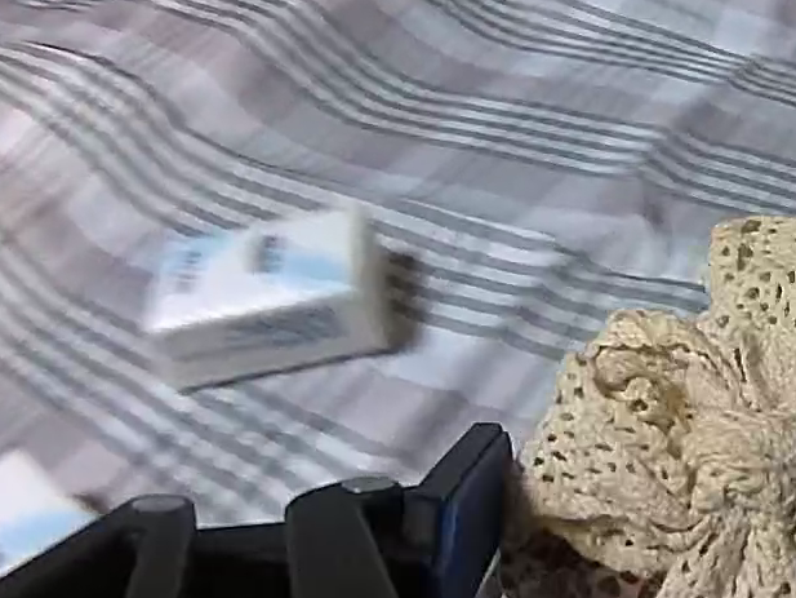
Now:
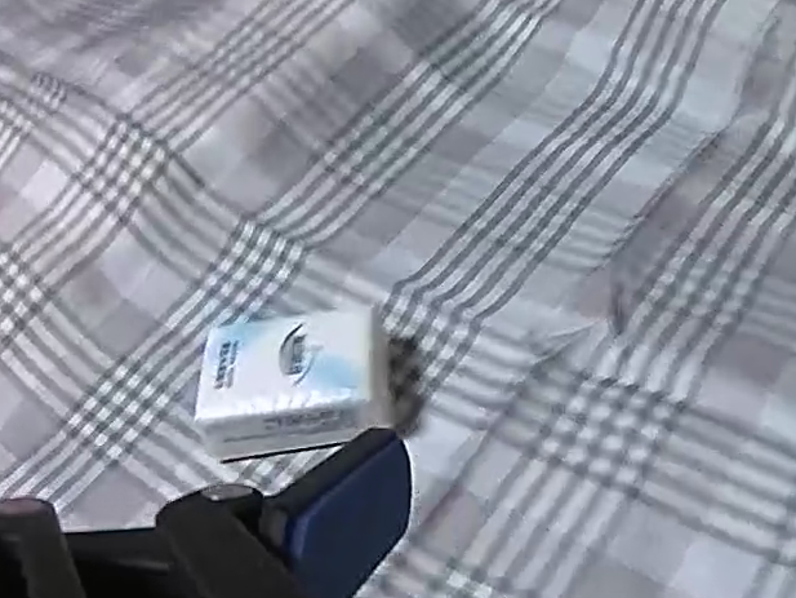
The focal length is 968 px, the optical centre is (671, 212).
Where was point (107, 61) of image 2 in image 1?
[91, 22]
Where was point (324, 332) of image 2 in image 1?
[302, 231]
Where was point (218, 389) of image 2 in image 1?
[174, 296]
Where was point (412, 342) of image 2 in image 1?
[411, 257]
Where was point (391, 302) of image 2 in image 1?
[387, 218]
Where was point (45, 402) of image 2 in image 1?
out of view
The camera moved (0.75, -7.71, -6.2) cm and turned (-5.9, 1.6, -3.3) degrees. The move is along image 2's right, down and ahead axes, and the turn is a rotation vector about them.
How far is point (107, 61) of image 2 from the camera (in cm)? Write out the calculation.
In image 1: (91, 22)
Lens distortion: too large to triangulate
Estimated depth ≈ 47.9 cm
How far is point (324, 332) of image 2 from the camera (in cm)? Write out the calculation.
In image 1: (302, 231)
Lens distortion: too large to triangulate
Estimated depth ≈ 35.3 cm
